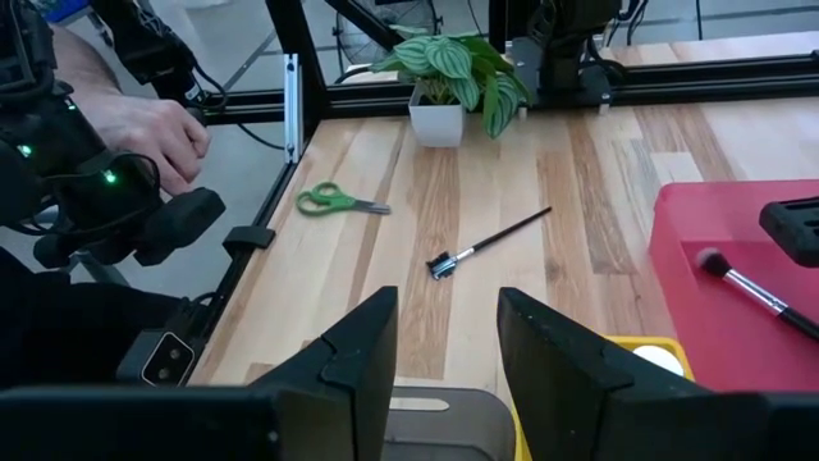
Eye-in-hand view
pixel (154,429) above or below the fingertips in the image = below
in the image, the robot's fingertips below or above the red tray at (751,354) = above
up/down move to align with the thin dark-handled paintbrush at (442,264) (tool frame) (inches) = down: 4.8
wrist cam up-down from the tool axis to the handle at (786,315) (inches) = down: 4.8
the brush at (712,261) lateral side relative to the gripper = right
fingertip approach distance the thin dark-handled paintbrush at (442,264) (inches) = 11.2
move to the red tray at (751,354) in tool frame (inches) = right: 10.1; down: 5.8; forward: 6.8
